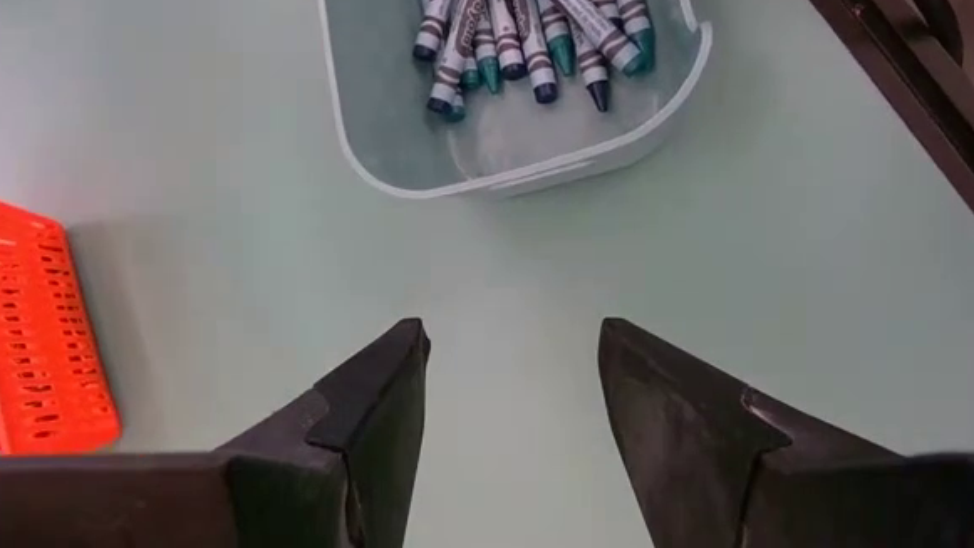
- the orange basket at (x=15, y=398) depth along approach from fingertips: 3.7 in
- Up or down in image to aim the fingers at the orange basket: down
- the orange basket lateral side relative to the gripper: left
